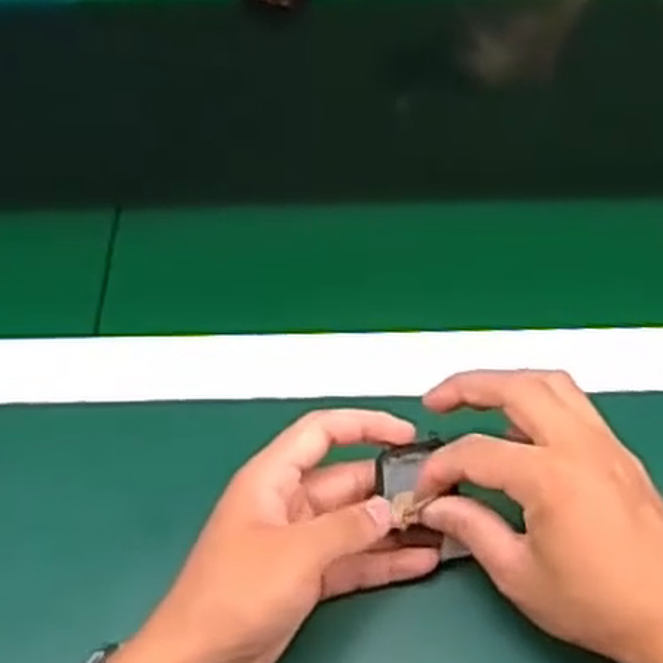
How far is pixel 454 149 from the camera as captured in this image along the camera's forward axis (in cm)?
134.4

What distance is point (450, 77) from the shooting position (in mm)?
1319

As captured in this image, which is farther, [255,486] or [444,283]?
[444,283]

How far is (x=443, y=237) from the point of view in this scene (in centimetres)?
62.7

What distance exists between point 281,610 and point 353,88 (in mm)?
1018

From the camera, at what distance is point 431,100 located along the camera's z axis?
133.1 centimetres

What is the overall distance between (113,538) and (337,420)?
0.143 meters

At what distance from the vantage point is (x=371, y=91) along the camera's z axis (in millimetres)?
1342

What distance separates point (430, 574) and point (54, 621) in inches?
7.10

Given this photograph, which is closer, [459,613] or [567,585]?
[567,585]

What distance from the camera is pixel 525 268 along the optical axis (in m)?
0.617

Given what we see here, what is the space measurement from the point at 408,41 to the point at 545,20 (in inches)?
6.85

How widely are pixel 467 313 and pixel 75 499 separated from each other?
0.811 ft

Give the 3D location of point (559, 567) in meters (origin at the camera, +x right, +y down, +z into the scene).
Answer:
(0.090, 0.093, 0.405)

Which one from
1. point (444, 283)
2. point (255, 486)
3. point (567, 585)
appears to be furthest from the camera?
point (444, 283)

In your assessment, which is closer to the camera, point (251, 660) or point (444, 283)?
point (251, 660)

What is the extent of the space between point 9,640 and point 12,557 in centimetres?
4.3

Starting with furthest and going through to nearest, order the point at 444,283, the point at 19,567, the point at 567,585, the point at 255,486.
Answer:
the point at 444,283
the point at 19,567
the point at 255,486
the point at 567,585

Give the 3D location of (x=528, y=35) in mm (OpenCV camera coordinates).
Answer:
(245, -368, 1309)

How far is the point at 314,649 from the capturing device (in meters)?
0.474

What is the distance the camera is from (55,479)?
54.5 centimetres

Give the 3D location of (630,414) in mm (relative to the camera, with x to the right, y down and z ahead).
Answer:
(158, 44, 544)

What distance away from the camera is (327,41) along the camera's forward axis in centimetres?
132.0
